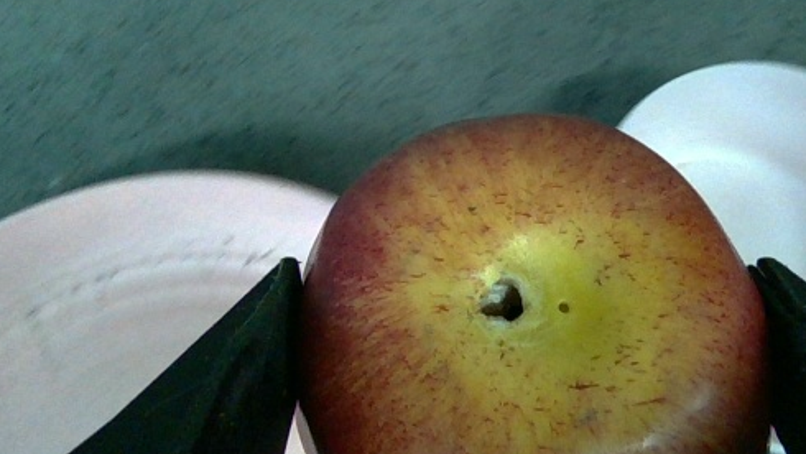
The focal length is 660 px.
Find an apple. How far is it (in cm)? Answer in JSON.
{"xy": [535, 351], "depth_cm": 7.9}
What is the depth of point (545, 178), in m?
0.090
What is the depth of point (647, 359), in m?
0.079
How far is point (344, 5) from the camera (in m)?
0.277
